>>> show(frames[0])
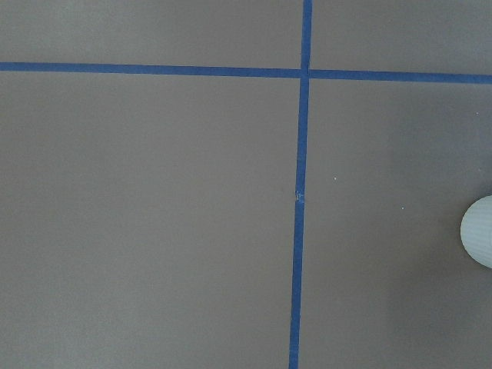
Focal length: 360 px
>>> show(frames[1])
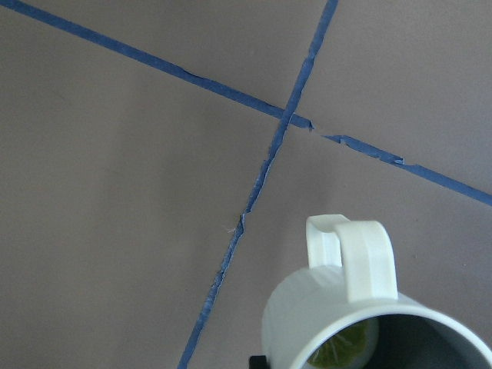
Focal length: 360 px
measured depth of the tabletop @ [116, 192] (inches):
14.0
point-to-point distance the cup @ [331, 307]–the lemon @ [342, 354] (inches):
3.0
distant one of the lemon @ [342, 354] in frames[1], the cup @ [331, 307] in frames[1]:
lemon
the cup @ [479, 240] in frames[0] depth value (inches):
13.7
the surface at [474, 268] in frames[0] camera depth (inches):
14.9
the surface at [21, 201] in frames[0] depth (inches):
15.8
